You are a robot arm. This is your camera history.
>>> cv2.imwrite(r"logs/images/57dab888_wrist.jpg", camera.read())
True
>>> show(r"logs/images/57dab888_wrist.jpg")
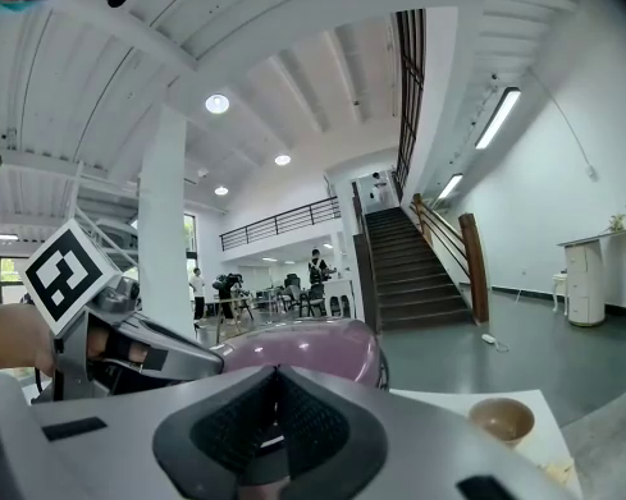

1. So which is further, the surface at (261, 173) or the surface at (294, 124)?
The surface at (261, 173)
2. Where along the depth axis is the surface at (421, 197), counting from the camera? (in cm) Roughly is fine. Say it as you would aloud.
Four hundred fifty-three centimetres
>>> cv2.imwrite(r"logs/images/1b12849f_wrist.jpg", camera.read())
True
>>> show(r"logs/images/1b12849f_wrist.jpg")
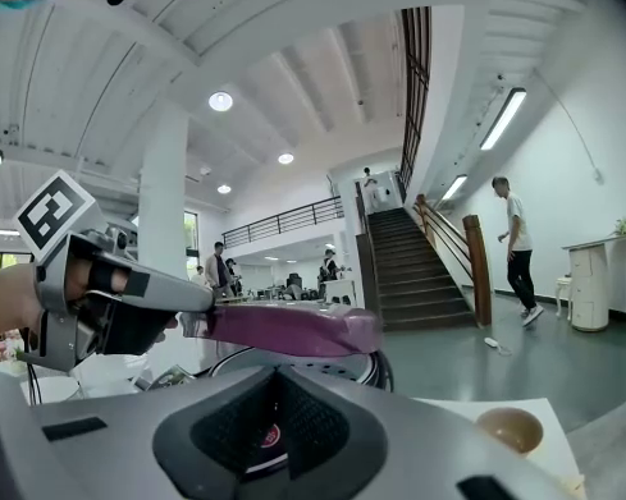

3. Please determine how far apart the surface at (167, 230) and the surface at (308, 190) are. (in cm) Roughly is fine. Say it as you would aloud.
Six hundred sixty-nine centimetres
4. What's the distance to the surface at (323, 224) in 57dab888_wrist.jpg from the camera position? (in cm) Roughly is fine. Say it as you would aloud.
Six hundred eighty-six centimetres
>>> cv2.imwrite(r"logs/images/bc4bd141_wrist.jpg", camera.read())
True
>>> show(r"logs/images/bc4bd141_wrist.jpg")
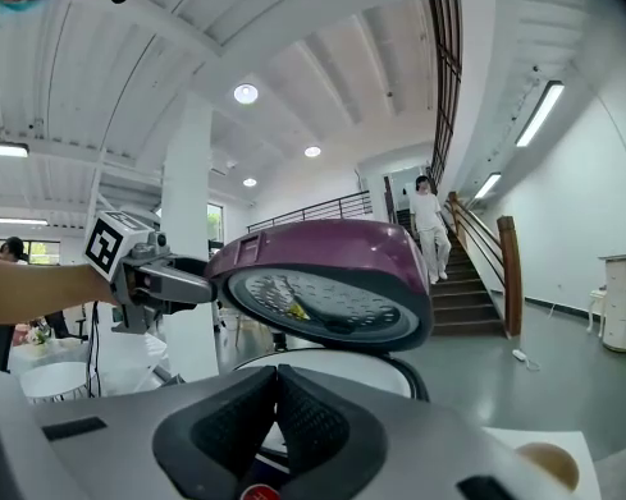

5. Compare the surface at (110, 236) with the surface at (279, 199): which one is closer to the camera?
The surface at (110, 236)
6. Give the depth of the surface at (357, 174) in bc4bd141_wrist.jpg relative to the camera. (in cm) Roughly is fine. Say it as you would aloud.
Seven hundred thirteen centimetres
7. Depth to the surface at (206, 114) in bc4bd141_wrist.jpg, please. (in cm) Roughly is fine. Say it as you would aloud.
One hundred twenty-eight centimetres
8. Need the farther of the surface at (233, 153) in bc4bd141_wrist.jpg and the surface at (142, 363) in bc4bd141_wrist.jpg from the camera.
The surface at (233, 153) in bc4bd141_wrist.jpg
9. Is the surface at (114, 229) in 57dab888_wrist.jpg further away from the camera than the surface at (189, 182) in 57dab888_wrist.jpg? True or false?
False
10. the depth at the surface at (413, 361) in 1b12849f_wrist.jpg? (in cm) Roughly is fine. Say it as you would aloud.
One hundred fifty-two centimetres
